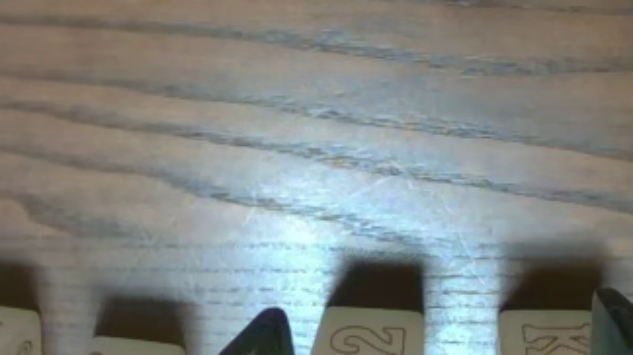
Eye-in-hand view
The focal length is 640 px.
Prompt: I'm trying to figure out if point 567,38 or point 399,258 is closer to the camera. Which?
A: point 399,258
B: point 567,38
Response: B

Prompt: I'm trying to figure out if point 561,348 or point 184,207 is closer to the camera. Which?
A: point 561,348
B: point 184,207
Response: A

Prompt: I'm trying to figure out if point 26,297 or point 549,205 is closer to the camera. Which?
A: point 549,205
B: point 26,297
Response: A

